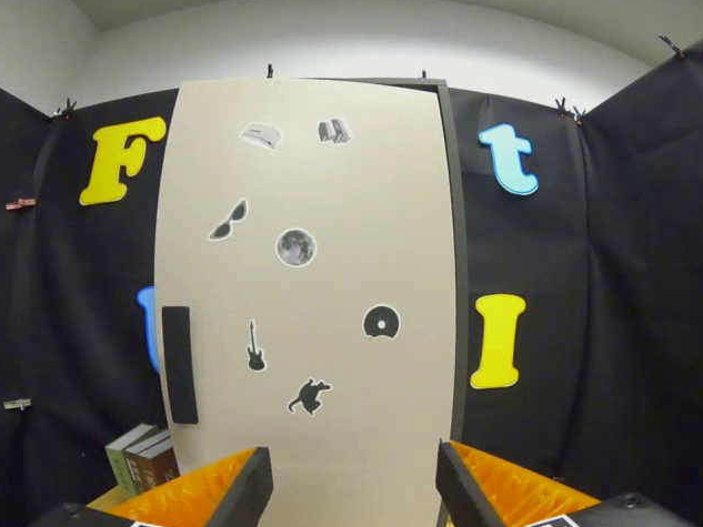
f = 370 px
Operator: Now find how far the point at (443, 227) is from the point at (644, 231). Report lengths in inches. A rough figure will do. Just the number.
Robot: 28
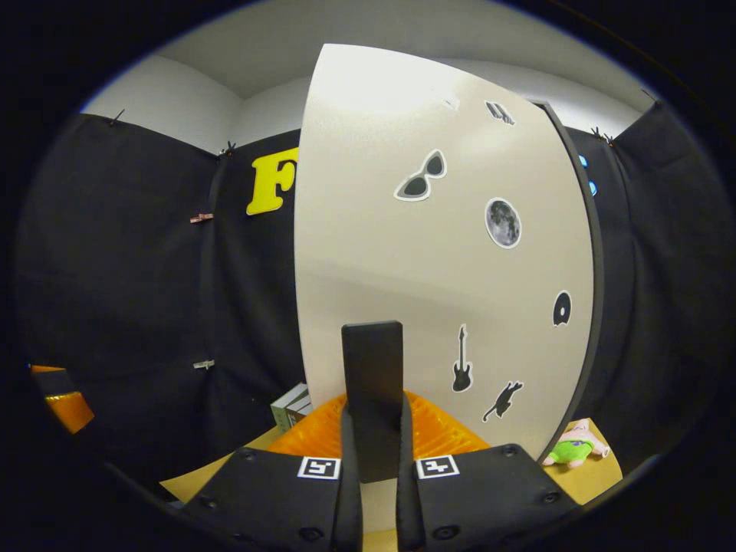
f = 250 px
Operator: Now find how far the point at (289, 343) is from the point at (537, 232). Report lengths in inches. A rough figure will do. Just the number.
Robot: 31
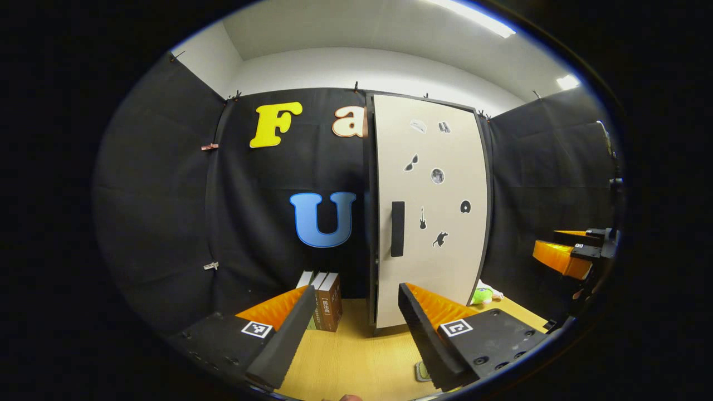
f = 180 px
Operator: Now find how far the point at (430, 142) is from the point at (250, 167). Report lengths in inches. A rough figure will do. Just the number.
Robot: 34
